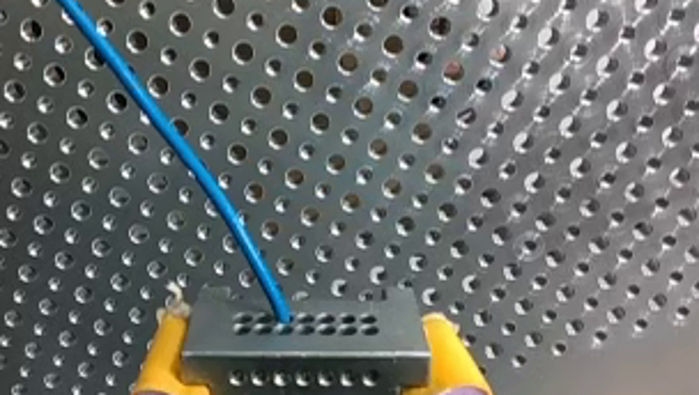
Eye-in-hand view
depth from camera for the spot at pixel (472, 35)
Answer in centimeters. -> 29.8 cm
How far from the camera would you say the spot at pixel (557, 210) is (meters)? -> 0.325 m
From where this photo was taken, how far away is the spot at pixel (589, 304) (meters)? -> 0.346 m
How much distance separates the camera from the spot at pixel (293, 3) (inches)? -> 11.4 in
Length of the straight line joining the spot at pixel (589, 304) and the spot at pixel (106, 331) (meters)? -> 0.241 m
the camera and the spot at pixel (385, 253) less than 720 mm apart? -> yes
